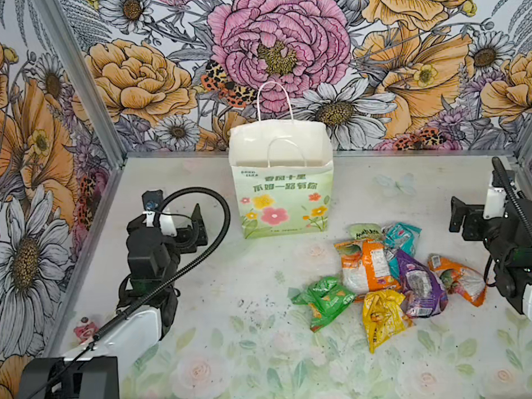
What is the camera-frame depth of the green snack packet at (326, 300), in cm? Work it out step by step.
Opposite edges: (314, 283), (338, 318)
Physical size: about 9.1 cm
Apparent size = sqrt((338 - 314)^2 + (318 - 283)^2) = 42 px
Focal length: about 430 px
Depth = focal length * physical size / apparent size = 430 * 9.1 / 42 = 93.2 cm
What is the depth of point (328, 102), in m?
1.140
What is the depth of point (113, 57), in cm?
103.6
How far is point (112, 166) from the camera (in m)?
1.262
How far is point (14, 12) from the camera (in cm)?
83.6
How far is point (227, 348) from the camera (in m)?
0.880
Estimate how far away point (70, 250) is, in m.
1.033
